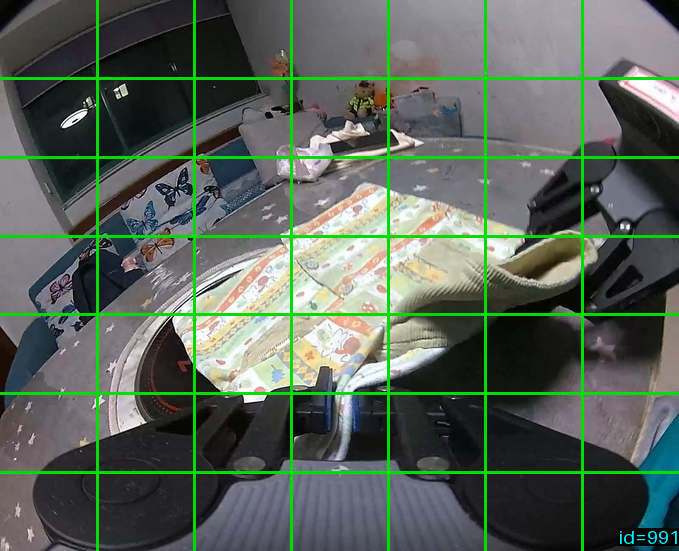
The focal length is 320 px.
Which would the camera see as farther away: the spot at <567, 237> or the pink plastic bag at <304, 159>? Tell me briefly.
The pink plastic bag at <304, 159> is further.
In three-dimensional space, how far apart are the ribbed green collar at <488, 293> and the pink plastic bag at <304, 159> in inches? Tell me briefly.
21.6 inches or so.
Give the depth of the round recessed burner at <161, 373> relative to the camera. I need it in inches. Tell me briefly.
I'd say 11.6 inches.
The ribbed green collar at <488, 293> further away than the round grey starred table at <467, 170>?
No.
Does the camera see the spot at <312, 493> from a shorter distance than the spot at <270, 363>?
Yes.
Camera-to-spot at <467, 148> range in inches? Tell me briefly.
20.9 inches or so.
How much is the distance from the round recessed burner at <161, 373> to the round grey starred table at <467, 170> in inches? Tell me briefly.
approx 20.0 inches
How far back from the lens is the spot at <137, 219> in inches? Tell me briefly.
Its depth is about 58.3 inches.
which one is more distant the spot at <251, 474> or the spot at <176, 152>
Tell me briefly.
The more distant is the spot at <176, 152>.
